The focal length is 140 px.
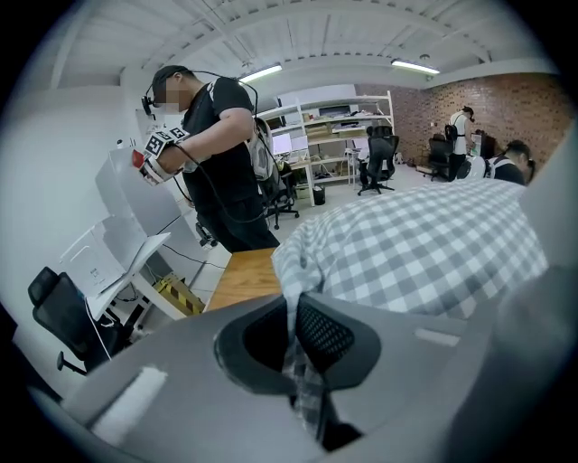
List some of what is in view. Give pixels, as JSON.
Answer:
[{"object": "pillowcase", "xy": [424, 253]}]

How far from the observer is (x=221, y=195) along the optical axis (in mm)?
649

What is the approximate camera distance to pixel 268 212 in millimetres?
2291

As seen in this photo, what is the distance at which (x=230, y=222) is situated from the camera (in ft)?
2.331

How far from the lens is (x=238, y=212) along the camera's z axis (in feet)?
2.291

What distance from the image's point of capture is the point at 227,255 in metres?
1.758
